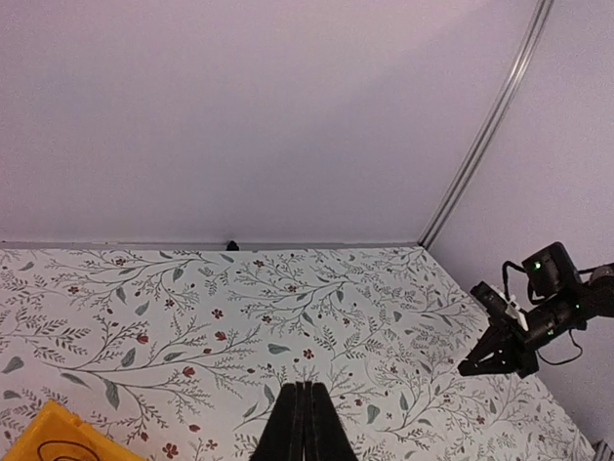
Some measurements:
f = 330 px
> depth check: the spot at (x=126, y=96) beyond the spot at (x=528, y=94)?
nope
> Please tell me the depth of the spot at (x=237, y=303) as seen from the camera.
roughly 48.6 centimetres
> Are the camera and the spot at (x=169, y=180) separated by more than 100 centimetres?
nope
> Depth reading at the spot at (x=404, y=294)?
roughly 66.1 centimetres
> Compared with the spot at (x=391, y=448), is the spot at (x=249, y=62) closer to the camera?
nope
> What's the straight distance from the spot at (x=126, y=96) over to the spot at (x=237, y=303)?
roughly 33.9 centimetres
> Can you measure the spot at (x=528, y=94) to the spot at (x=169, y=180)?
roughly 82.2 centimetres
